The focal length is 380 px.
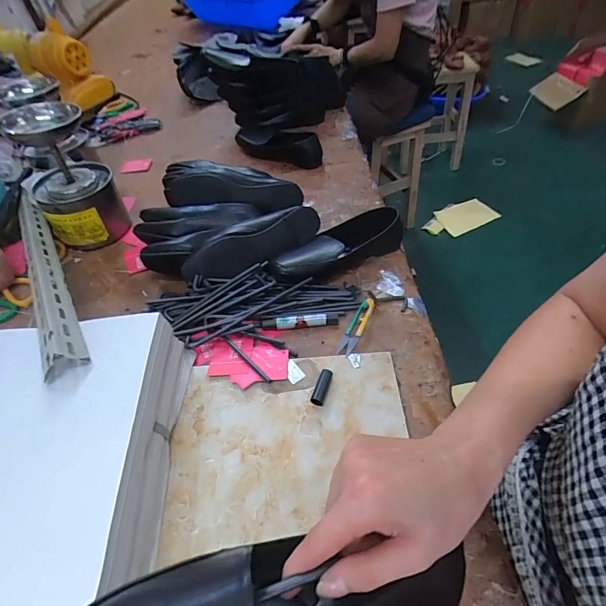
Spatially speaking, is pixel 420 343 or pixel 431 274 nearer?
pixel 420 343

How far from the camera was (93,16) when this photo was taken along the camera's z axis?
5.765 feet

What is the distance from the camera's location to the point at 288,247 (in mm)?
615

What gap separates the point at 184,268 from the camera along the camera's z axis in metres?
0.579

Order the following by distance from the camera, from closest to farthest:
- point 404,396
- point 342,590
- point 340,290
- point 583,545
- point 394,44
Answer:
point 342,590, point 583,545, point 404,396, point 340,290, point 394,44

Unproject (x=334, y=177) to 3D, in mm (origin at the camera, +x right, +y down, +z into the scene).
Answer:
(71, -280, 844)

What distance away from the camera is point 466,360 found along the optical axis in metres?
2.124

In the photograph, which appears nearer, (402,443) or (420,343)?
(402,443)

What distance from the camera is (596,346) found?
30.7cm

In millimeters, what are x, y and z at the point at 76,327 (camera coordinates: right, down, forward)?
(-270, 29, 450)

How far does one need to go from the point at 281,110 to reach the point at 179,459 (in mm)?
921

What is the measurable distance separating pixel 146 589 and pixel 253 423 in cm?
22.8

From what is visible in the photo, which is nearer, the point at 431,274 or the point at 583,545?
the point at 583,545

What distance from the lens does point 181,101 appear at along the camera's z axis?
1.110m

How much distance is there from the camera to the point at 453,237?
187.2 cm

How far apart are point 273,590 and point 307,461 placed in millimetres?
196

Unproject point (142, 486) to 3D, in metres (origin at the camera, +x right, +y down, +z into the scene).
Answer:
(-0.159, 0.183, 0.376)

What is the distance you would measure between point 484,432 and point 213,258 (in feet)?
1.468

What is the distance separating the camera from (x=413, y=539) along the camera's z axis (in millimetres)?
213

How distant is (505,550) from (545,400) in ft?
0.562

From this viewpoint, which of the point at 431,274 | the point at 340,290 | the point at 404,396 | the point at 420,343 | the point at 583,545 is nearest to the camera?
the point at 583,545

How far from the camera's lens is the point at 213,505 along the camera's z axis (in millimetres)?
396

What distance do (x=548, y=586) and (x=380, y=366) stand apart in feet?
0.832
